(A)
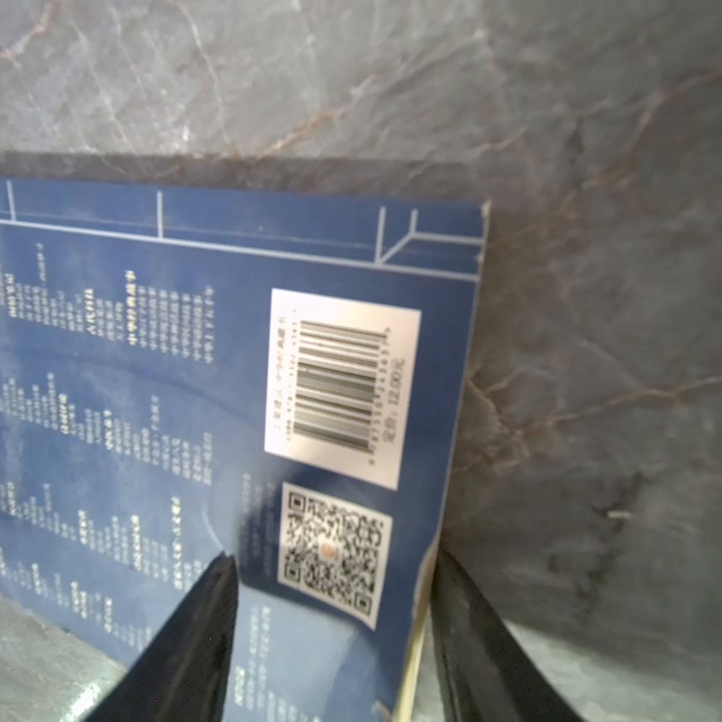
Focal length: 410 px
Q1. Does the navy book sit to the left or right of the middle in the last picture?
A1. left

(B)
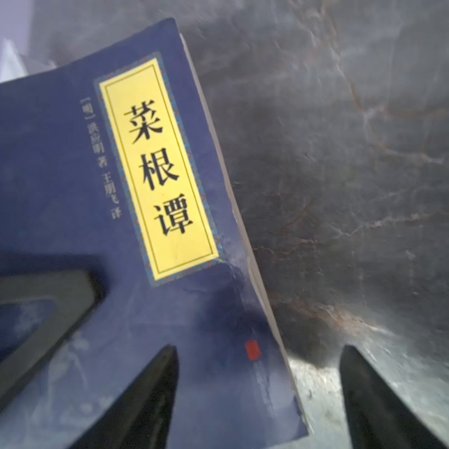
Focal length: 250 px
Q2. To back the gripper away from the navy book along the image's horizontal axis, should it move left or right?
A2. right

